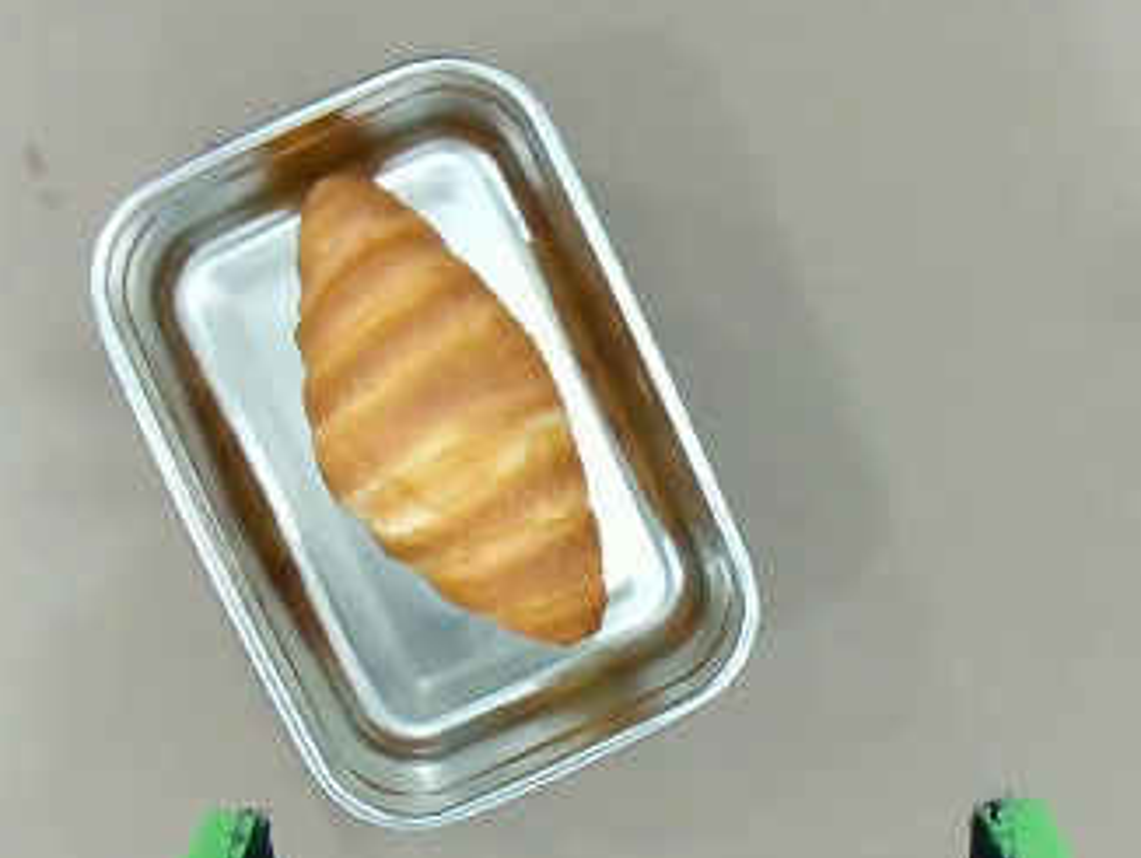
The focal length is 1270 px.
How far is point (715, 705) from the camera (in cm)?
38.9
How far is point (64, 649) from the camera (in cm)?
36.6
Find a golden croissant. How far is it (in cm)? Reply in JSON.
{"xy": [435, 411], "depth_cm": 32.8}
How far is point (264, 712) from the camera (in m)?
0.375
